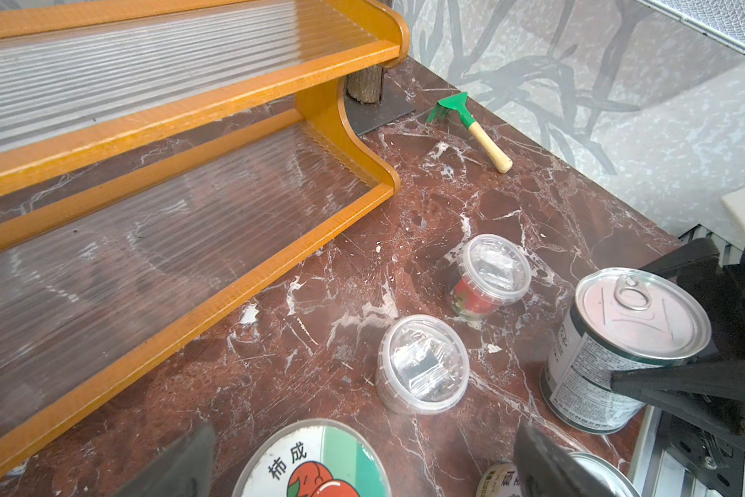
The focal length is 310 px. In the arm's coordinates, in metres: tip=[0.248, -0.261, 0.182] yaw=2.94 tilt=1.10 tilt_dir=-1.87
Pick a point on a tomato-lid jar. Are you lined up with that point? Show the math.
Tomato-lid jar: at (313, 487)
Spot straight below the gripper: (331, 470)
Gap right in the image ≈ -0.008 m
Gap up in the image ≈ -0.007 m
Image right, in the arm's axes = (cos(yaw), sin(yaw)) = (cos(2.94), sin(2.94)) = (-0.980, 0.200)
Image up, in the arm's axes = (-sin(yaw), cos(yaw)) = (-0.200, -0.980)
Move = gap right × image right + gap up × image up = -0.008 × (-0.980, 0.200) + (-0.007) × (-0.200, -0.980) = (0.009, 0.005) m
New position = tip + move = (0.248, -0.261) + (0.009, 0.005) = (0.257, -0.256) m
Length of the move = √(0.009² + 0.005²) = 0.010 m
Lined up (within 0.02 m)? 0.010 < 0.02, so yes
